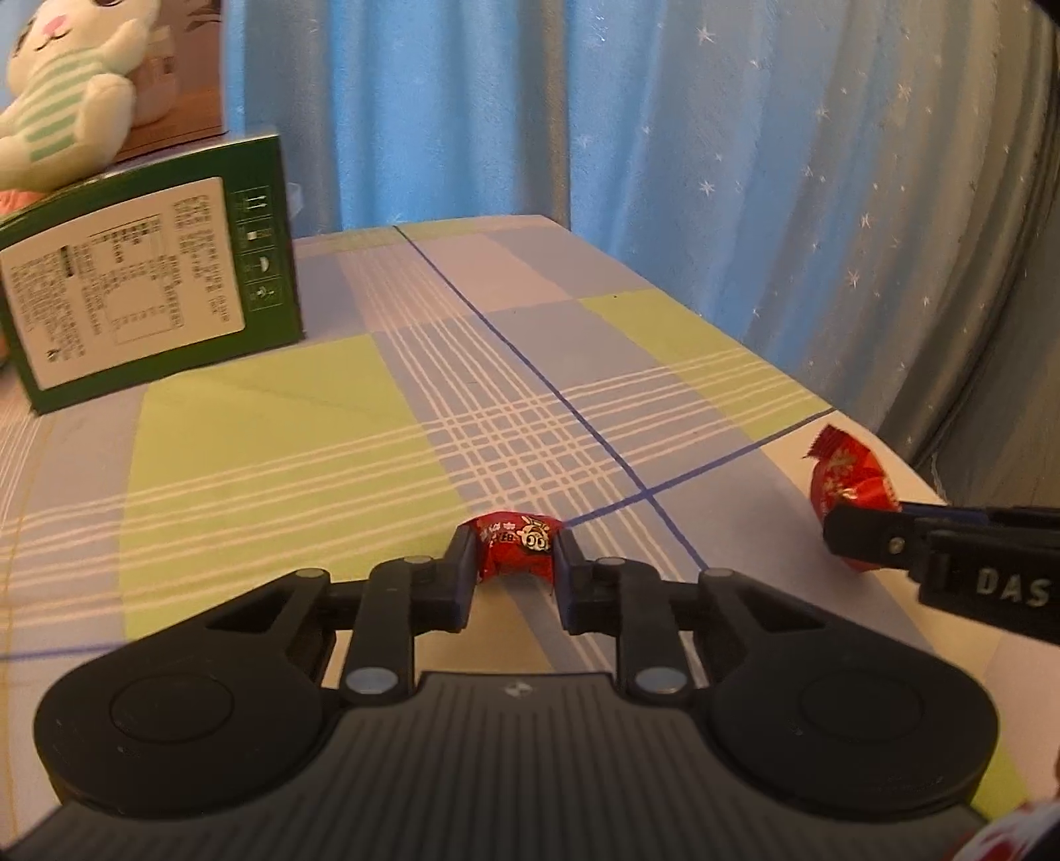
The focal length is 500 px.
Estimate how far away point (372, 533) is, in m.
0.181
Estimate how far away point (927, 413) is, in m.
0.859
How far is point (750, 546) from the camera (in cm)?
18.7
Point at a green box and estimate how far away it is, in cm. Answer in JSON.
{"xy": [156, 267], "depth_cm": 21.0}
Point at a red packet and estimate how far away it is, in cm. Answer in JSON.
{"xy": [513, 542], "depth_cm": 14.4}
